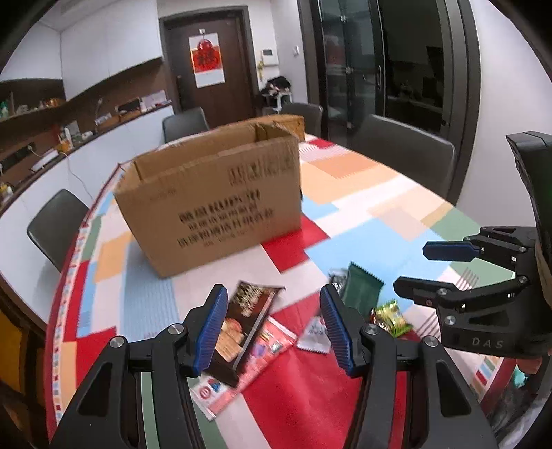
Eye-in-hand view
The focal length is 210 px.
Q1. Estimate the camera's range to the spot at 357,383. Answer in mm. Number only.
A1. 157

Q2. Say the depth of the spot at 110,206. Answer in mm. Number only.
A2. 514

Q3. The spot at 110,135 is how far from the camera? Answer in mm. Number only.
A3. 1352

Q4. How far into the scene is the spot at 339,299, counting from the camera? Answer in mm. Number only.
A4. 99

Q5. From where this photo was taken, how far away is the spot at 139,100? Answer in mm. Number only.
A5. 1475

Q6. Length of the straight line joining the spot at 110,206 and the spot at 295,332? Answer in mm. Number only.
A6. 643

